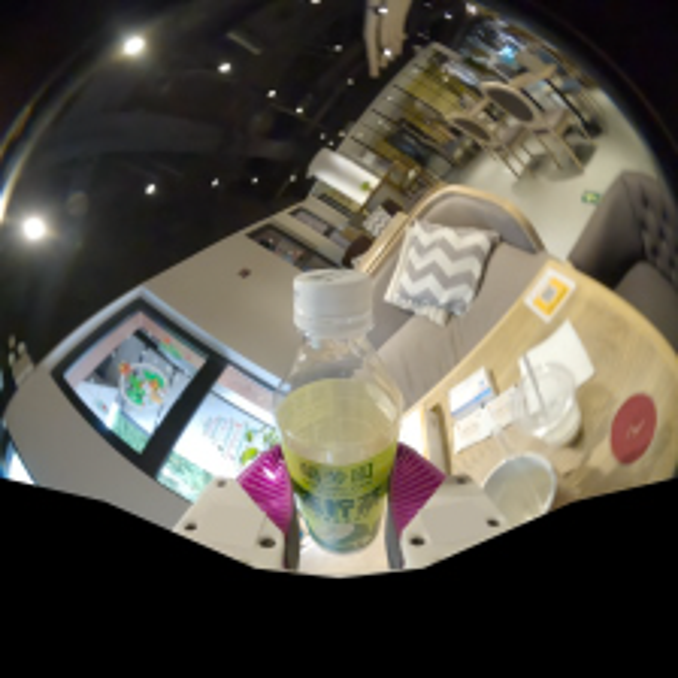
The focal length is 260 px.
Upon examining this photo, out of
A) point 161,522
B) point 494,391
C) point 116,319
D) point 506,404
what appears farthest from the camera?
point 116,319

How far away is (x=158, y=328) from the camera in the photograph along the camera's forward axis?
70.11 inches

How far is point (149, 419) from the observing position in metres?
1.291

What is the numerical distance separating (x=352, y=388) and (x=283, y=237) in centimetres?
480.9

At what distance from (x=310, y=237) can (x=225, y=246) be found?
6.729 ft

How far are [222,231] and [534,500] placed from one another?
12.644 feet

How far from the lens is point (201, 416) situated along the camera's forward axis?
5.149ft

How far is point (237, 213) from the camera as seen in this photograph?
348.2 centimetres

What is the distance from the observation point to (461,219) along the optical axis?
1.056 m

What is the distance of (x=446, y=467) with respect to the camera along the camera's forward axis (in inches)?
15.95

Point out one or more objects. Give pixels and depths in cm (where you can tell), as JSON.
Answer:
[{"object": "white table", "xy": [585, 331]}, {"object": "chevron-patterned cushion", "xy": [443, 267], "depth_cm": 103.9}, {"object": "white cup", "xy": [519, 482], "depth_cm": 19.2}, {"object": "clear plastic bottle", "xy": [337, 425]}]

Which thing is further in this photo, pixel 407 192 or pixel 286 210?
pixel 286 210

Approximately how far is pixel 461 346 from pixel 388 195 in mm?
4207

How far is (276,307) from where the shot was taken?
2.756m

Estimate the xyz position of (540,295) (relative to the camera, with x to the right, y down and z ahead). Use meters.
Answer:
(0.393, -0.084, 0.404)

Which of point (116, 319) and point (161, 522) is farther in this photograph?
point (116, 319)

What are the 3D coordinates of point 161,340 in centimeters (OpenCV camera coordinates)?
(-140.6, 2.3, 173.5)

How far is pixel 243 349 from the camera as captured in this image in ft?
6.809
